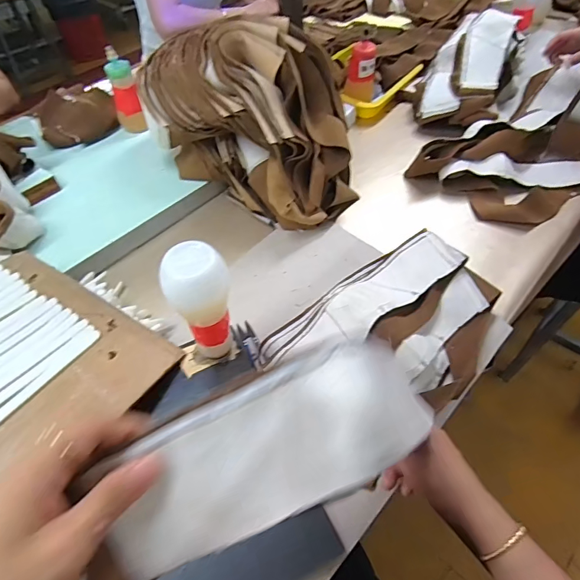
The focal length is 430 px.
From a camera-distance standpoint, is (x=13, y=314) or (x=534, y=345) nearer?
(x=13, y=314)

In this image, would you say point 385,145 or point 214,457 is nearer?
point 214,457

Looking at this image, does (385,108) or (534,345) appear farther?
(534,345)

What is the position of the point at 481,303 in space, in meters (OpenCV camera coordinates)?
(0.260, 0.019, 0.587)

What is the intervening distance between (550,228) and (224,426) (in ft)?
2.223

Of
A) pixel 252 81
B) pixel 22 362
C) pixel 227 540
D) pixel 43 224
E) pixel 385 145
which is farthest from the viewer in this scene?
pixel 385 145

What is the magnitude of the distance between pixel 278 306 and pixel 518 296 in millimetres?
354

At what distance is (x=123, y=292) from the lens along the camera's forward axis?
0.664 meters

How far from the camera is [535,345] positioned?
1265 mm

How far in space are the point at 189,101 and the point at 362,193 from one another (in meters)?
0.335

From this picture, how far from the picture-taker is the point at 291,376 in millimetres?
277

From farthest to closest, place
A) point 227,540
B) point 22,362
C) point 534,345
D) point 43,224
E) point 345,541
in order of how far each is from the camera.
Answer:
point 534,345
point 43,224
point 22,362
point 345,541
point 227,540

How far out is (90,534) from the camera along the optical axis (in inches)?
8.06

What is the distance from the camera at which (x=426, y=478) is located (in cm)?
40.2

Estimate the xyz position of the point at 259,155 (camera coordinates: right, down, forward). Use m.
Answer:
(-0.051, -0.226, 0.725)

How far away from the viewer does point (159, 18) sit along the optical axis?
1.017 meters

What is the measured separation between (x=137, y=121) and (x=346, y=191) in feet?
1.537

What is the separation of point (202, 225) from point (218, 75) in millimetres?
237

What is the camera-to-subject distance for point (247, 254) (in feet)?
2.312

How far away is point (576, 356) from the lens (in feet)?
4.065

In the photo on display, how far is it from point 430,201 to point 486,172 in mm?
106

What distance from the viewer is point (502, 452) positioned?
1171mm

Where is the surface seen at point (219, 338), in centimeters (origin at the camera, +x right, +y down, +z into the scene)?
(-8.6, 5.8, 52.4)
